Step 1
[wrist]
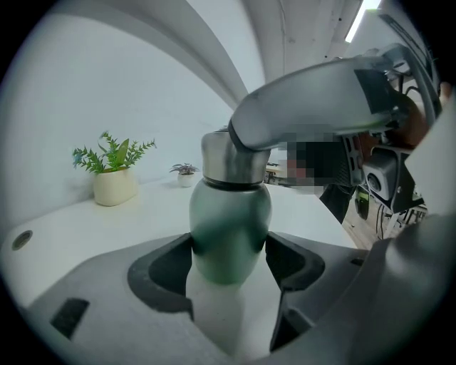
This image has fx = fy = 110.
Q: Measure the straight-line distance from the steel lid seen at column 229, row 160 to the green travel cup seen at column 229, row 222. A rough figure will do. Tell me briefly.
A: 4 centimetres or so.
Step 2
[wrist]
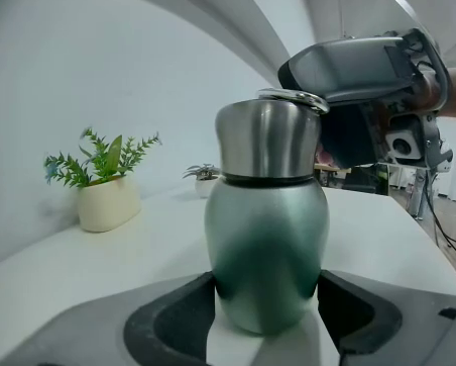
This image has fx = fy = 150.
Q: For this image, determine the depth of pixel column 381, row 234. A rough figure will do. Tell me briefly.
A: Maybe 15 centimetres.
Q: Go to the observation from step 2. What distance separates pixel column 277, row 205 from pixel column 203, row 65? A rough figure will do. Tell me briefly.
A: Estimated: 65 centimetres.
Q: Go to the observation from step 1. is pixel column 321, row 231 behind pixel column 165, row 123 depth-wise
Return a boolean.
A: False
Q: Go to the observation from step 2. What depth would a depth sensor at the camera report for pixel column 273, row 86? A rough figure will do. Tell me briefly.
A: Approximately 104 centimetres.
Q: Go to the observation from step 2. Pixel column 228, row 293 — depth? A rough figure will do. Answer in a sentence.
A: It's 7 centimetres away.
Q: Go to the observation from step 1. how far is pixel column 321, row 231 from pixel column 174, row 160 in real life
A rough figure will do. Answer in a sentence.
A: I get 58 centimetres.
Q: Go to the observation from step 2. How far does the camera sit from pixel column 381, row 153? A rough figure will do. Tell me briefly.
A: Close to 10 centimetres.
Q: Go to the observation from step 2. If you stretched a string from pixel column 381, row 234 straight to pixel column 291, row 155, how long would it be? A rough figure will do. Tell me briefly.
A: Just about 24 centimetres.
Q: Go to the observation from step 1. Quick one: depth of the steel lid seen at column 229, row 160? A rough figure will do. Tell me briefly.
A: About 6 centimetres from the camera.
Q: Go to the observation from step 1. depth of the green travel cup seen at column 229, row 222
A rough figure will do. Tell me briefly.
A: Somewhere near 6 centimetres.
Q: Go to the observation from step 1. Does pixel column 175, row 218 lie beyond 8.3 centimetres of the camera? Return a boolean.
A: True
